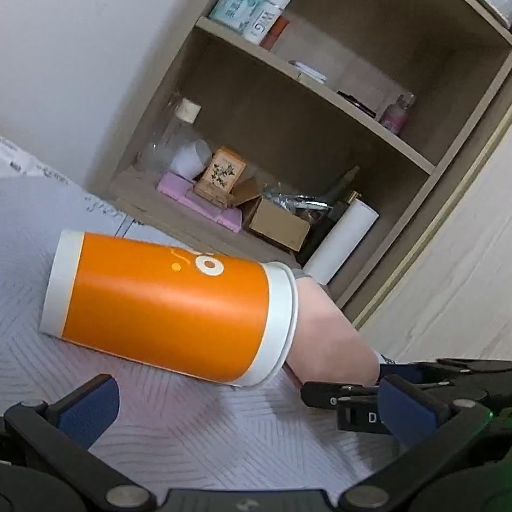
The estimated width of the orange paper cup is 69 mm.
